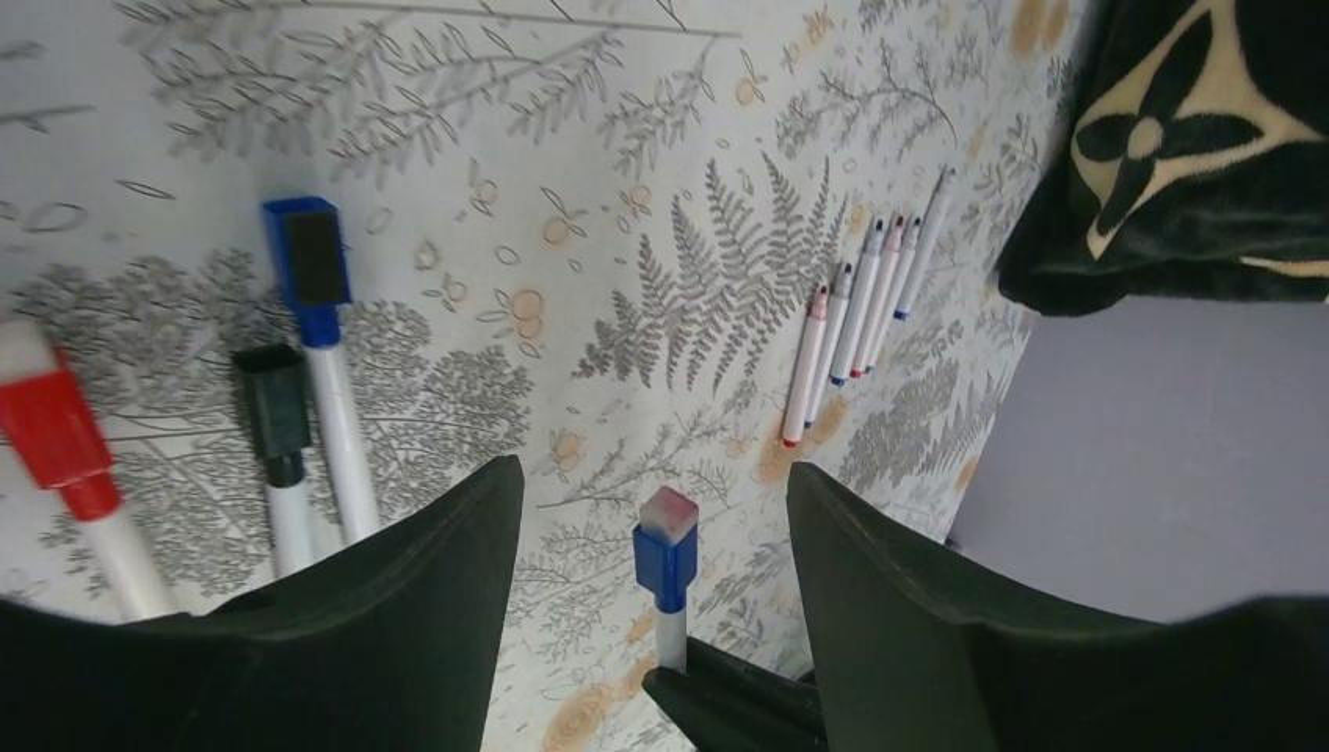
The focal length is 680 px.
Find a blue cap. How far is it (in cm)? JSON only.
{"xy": [666, 563], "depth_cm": 16.6}
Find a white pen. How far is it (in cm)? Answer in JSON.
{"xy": [814, 329], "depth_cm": 32.3}
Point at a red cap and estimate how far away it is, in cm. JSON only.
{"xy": [47, 423], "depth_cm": 12.4}
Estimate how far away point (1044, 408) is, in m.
0.67
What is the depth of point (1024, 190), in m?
0.46
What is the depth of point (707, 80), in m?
0.22
